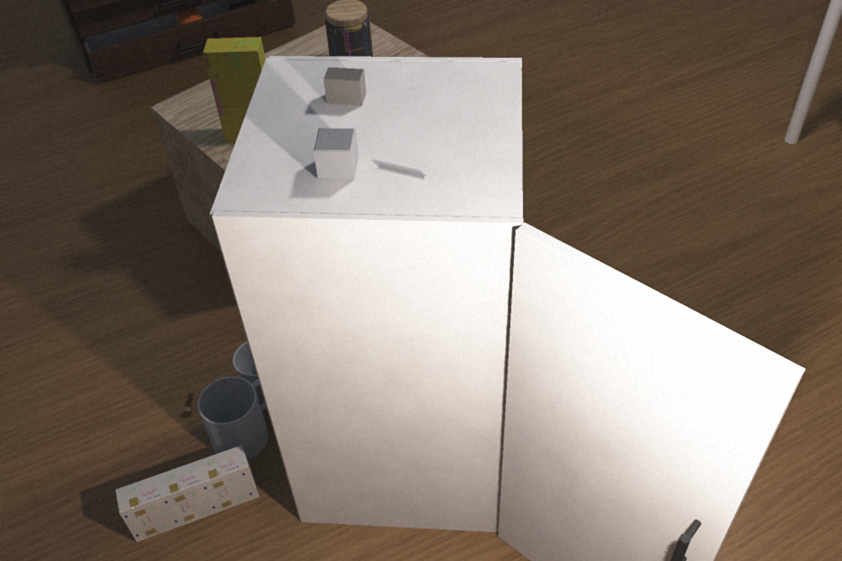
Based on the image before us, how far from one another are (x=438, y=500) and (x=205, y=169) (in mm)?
716

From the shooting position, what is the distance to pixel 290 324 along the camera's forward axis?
0.958m

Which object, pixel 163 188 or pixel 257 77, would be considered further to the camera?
pixel 163 188

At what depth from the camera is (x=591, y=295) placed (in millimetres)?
797

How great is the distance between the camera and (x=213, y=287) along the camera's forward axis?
1647 millimetres

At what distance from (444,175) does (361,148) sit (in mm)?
100

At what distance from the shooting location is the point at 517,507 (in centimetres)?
116.7

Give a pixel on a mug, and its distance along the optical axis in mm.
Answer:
(231, 407), 1412 mm

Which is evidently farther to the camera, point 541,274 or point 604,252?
point 604,252

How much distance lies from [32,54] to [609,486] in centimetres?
196.1

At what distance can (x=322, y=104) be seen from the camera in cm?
96.8

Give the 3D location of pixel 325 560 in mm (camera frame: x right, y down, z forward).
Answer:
(-140, 411, 1257)

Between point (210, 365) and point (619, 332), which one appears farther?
point (210, 365)

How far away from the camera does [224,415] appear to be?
1417 mm

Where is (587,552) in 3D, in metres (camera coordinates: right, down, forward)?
(0.215, 0.352, 1.106)

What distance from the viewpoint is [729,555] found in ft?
4.063

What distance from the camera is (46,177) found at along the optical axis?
1.897 metres

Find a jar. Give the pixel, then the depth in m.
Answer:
(348, 29), 1.528 m

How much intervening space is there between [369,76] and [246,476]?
2.078 ft
